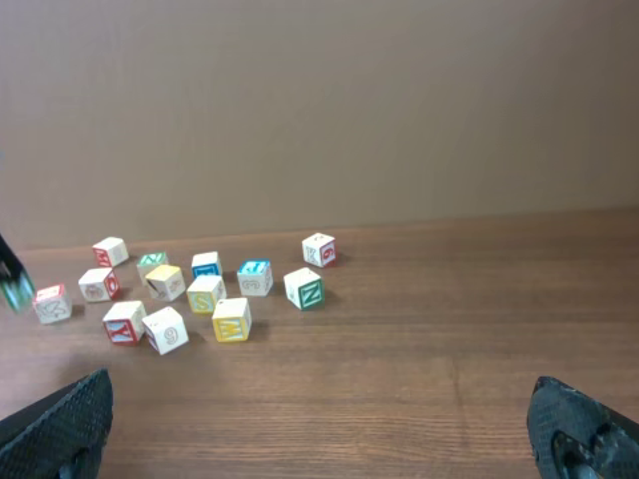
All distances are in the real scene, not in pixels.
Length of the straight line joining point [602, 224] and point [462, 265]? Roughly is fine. Close to 0.22 metres.
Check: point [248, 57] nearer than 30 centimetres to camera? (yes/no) no
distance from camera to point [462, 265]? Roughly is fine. About 0.50 metres from the camera.
